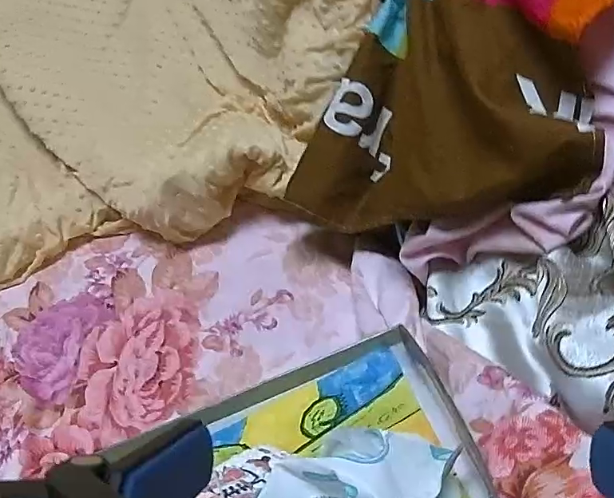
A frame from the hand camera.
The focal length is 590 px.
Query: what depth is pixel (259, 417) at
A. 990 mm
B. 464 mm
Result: B.
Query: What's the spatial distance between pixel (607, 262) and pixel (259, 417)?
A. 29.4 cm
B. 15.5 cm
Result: A.
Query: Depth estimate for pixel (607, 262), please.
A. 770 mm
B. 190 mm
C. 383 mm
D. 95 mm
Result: C.
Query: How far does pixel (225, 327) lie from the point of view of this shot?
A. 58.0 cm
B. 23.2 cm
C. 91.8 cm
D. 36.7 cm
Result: A.
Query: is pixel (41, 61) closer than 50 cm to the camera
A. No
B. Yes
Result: A.
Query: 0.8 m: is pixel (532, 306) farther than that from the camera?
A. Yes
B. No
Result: B.
